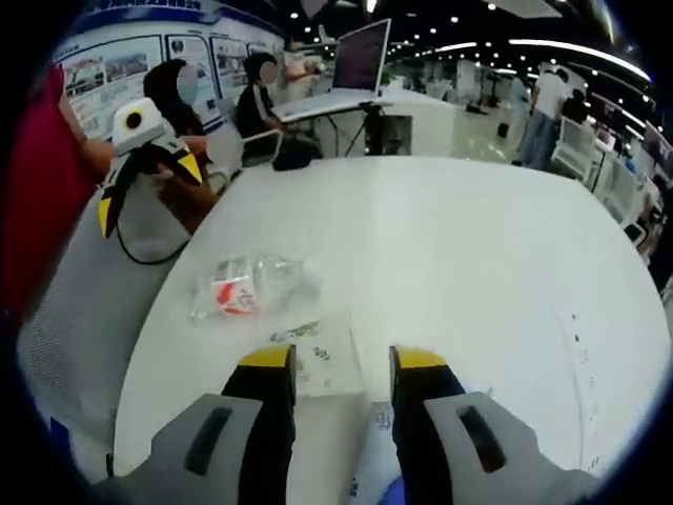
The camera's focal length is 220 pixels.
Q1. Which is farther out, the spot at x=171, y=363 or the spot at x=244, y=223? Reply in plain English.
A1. For the spot at x=171, y=363 versus the spot at x=244, y=223, the deeper object is the spot at x=244, y=223.

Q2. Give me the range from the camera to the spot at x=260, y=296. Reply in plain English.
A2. The estimated depth of the spot at x=260, y=296 from the camera is 20.8cm.

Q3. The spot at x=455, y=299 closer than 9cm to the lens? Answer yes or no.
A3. No

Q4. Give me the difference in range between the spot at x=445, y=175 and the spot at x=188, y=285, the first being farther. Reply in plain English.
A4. Measured from the camera, the spot at x=445, y=175 sits behind the spot at x=188, y=285 by 17.0cm.

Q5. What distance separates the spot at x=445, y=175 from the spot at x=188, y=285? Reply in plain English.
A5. A string stretched from the spot at x=445, y=175 to the spot at x=188, y=285 would measure 53.3cm.

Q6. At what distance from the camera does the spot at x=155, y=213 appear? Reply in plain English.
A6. Measured from the camera, the spot at x=155, y=213 is 29.0cm away.

